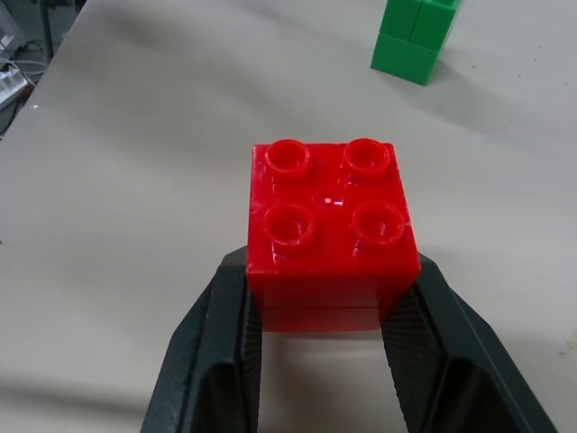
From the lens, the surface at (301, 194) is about 2.9 inches away.
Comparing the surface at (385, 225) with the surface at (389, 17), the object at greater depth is the surface at (389, 17).
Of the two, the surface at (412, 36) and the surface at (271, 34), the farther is the surface at (271, 34).
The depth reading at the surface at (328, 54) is 7.4 inches.
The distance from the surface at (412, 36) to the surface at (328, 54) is 1.7 inches.
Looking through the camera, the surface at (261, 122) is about 6.0 inches away.
